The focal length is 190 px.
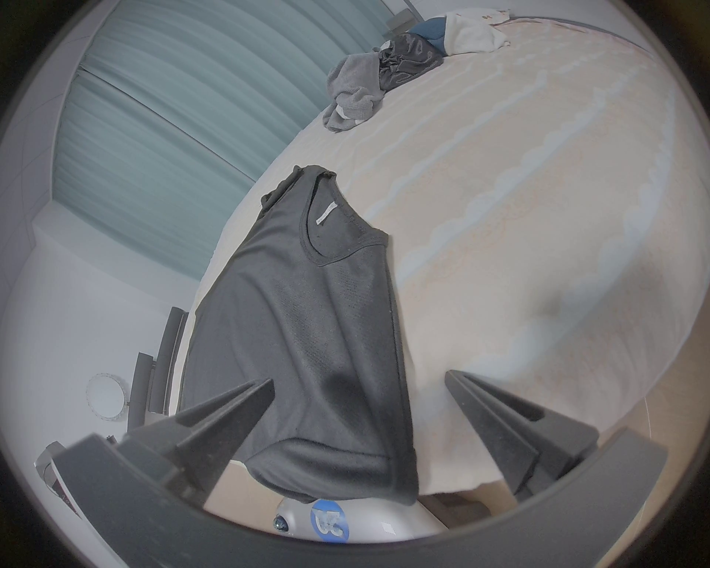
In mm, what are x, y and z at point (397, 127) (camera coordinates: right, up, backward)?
(58, 212, -210)

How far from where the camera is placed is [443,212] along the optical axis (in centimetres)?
11.9

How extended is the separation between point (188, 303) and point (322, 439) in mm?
2778

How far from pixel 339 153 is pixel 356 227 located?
0.22m

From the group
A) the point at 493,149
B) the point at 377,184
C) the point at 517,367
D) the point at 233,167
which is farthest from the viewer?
the point at 233,167

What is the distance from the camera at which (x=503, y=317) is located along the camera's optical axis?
7.5 centimetres

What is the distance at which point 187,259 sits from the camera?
1870 millimetres

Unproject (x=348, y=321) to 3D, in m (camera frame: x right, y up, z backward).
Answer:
(-0.004, -0.025, -0.128)

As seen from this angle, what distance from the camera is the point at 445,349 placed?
0.09 metres

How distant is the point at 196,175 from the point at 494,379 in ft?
6.80

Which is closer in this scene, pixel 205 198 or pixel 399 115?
pixel 399 115

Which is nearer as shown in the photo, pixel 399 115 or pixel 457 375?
pixel 457 375

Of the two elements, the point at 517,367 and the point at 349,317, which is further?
the point at 349,317

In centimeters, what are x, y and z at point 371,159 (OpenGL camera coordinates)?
(2.1, 15.4, -21.1)

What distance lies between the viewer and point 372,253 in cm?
14.0

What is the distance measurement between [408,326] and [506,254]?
0.07 meters

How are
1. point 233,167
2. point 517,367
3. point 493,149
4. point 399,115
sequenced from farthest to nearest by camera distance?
point 233,167 > point 399,115 > point 493,149 > point 517,367

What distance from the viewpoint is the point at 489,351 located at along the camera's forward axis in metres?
0.07

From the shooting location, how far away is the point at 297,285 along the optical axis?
0.631 feet

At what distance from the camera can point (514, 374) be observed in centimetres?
6.3

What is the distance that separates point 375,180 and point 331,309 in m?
0.14

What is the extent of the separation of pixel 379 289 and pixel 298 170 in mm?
337

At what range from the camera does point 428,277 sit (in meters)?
0.11
